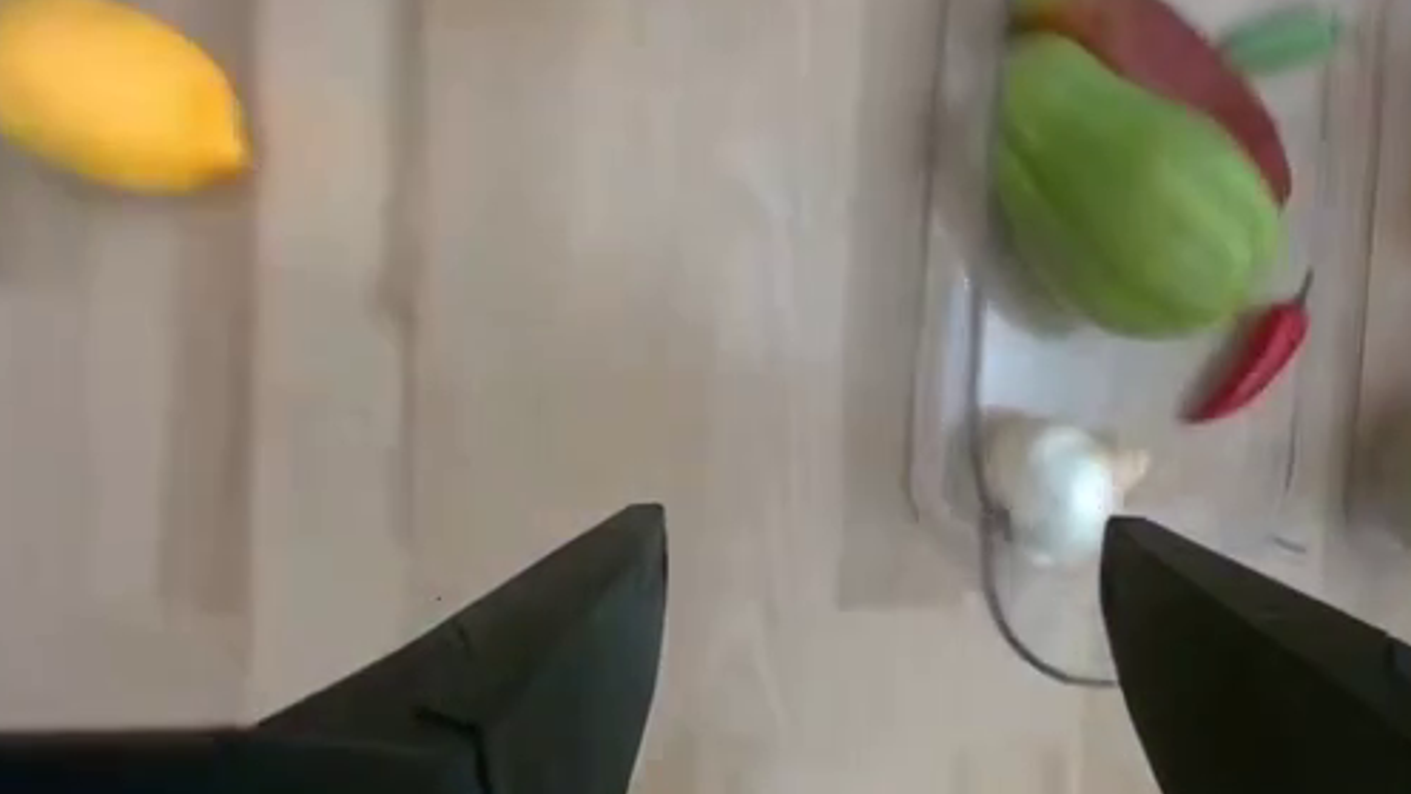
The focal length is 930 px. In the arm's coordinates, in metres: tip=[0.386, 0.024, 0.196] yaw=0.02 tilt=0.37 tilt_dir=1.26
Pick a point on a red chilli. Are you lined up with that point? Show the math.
Red chilli: at (1281, 325)
Spot straight below the gripper: (764, 439)
Offset right in the picture ≈ 0.189 m
Offset up in the picture ≈ 0.041 m
Picture right, in the arm's axes = (cos(yaw), sin(yaw)) = (cos(0.02), sin(0.02)) = (1.000, 0.020)
Picture up, in the arm's axes = (-sin(yaw), cos(yaw)) = (-0.020, 1.000)
Move = offset right * picture right + offset up * picture up = 0.189 * (1.000, 0.020) + 0.041 * (-0.020, 1.000) = (0.188, 0.045) m
Goal = tip + move = (0.386, 0.024) + (0.188, 0.045) = (0.574, 0.069) m
Length of the move = sqrt(0.188^2 + 0.045^2) = 0.193 m
Lined up (within 0.02 m)? 0.193 >= 0.02, so no
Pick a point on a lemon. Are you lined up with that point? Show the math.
Lemon: at (100, 89)
Spot straight below the gripper: (764, 439)
Offset right in the picture ≈ -0.175 m
Offset up in the picture ≈ 0.094 m
Picture right, in the arm's axes = (cos(yaw), sin(yaw)) = (cos(0.02), sin(0.02)) = (1.000, 0.020)
Picture up, in the arm's axes = (-sin(yaw), cos(yaw)) = (-0.020, 1.000)
Move = offset right * picture right + offset up * picture up = -0.175 * (1.000, 0.020) + 0.094 * (-0.020, 1.000) = (-0.177, 0.090) m
Goal = tip + move = (0.386, 0.024) + (-0.177, 0.090) = (0.209, 0.114) m
Length of the move = sqrt((-0.177)^2 + 0.090^2) = 0.199 m
Lined up (within 0.02 m)? 0.199 >= 0.02, so no
